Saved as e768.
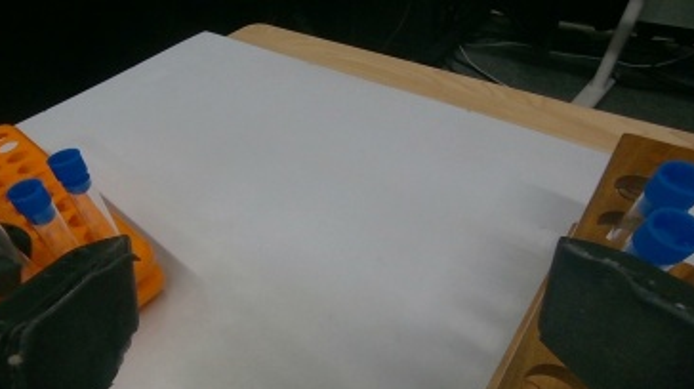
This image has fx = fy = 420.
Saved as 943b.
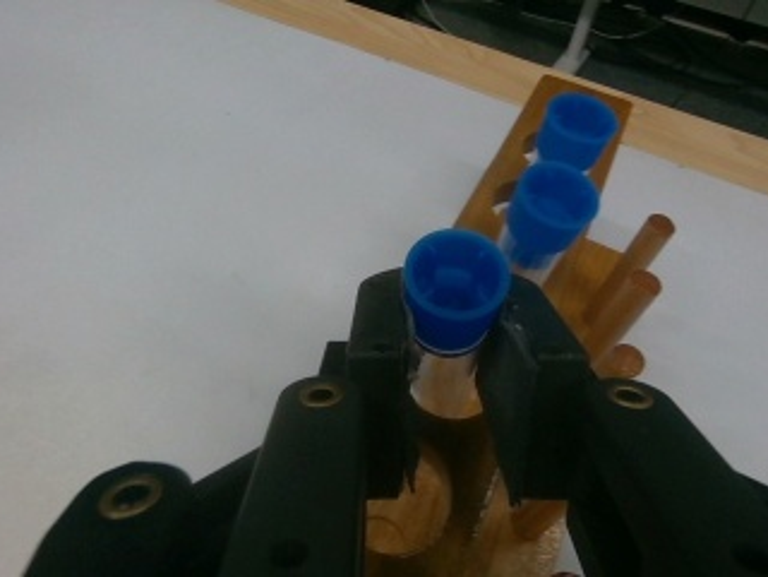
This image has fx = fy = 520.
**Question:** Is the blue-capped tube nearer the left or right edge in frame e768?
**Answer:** Left

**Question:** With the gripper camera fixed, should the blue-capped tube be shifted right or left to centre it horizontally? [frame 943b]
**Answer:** Left

